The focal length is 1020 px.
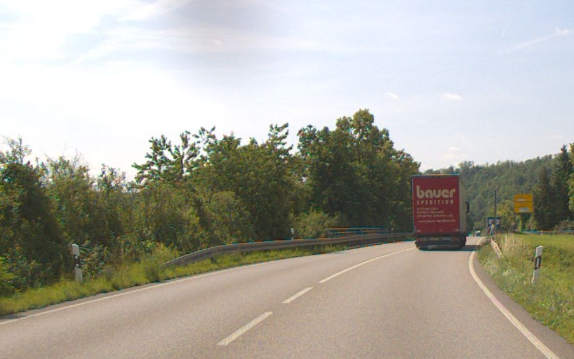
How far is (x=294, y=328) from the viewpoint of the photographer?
13.8 meters

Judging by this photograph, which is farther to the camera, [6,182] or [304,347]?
[6,182]

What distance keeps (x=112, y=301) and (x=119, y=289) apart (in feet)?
11.7

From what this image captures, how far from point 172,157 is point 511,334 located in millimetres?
46225

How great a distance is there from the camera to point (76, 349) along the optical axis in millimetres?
11870

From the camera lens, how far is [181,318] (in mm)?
15342

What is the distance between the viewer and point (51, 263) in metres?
27.6

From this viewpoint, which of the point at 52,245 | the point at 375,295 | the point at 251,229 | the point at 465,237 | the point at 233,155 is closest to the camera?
the point at 375,295

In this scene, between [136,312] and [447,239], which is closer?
[136,312]

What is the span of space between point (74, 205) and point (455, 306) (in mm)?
16469

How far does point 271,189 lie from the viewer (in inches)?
2141

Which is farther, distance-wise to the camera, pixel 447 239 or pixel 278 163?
pixel 278 163

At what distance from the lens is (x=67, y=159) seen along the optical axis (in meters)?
35.7

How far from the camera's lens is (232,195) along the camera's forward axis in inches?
2101

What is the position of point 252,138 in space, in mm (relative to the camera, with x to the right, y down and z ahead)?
(-1816, -2136, 56533)

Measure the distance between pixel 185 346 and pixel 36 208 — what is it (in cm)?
1701

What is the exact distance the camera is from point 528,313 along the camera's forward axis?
15.8 metres

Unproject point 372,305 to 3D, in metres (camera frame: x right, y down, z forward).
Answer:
(1.46, 2.05, 17.28)

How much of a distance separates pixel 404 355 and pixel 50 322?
20.9ft

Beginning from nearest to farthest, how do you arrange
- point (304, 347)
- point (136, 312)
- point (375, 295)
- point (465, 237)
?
1. point (304, 347)
2. point (136, 312)
3. point (375, 295)
4. point (465, 237)

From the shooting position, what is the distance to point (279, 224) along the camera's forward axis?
57.0 m

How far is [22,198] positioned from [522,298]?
49.2ft

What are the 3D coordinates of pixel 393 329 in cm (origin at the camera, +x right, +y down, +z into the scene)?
(143, 192, 1363)
